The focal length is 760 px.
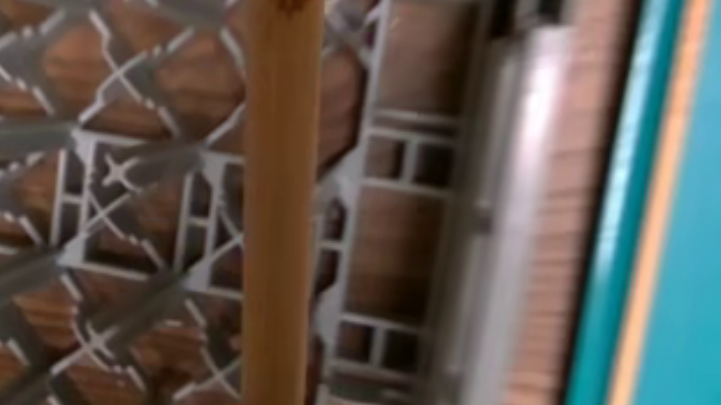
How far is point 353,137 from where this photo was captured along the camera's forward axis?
0.282m

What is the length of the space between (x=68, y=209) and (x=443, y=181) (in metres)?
0.147

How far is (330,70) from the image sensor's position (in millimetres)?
280

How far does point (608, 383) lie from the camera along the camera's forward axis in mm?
300

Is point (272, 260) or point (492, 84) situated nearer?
point (272, 260)

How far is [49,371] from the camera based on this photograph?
0.989 feet

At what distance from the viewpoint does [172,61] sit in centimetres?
28.5

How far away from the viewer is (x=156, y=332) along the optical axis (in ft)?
0.981

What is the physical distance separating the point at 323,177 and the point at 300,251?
19.7 cm

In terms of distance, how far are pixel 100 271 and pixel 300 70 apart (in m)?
0.241

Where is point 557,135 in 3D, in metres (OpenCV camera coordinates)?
(0.072, -0.025, 0.291)

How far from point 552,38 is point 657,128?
0.115m

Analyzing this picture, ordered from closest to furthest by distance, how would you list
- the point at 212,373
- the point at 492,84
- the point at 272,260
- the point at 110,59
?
the point at 272,260 < the point at 492,84 < the point at 110,59 < the point at 212,373

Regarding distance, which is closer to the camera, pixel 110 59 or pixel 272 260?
pixel 272 260

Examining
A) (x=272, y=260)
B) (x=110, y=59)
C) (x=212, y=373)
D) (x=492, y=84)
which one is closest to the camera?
(x=272, y=260)

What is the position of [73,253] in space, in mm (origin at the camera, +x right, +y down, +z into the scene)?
(-116, 20, 291)

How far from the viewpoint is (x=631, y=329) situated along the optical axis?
296 mm

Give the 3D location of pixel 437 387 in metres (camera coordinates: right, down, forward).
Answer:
(0.022, 0.056, 0.234)

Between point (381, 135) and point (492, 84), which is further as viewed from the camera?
point (381, 135)

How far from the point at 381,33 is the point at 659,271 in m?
0.136

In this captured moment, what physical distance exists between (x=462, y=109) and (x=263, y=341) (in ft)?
0.655

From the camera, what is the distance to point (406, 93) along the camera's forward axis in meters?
0.280

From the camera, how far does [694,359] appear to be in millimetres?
298
